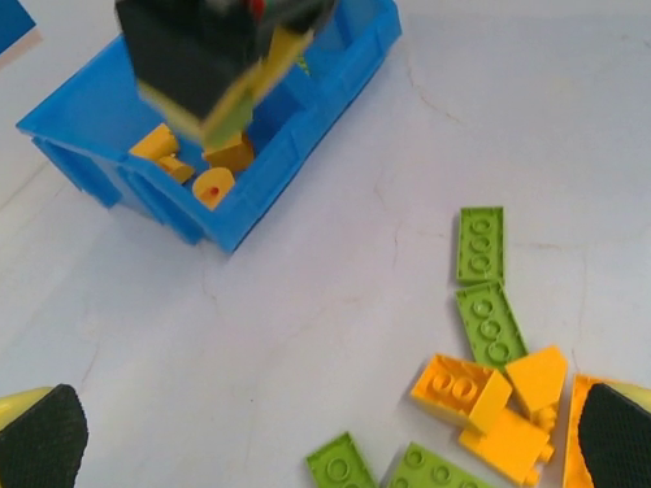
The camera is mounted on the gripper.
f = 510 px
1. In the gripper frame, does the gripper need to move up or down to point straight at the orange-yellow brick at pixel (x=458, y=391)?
Down.
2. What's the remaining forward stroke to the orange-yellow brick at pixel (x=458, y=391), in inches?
Approximately 5.9 inches.
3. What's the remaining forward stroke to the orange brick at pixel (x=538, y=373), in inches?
Approximately 5.8 inches.
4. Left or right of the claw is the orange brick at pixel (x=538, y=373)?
Right!
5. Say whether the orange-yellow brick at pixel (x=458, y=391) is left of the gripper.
no
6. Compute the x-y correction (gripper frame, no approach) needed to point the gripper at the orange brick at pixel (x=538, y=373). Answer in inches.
Right: 4.6 inches, down: 4.8 inches.
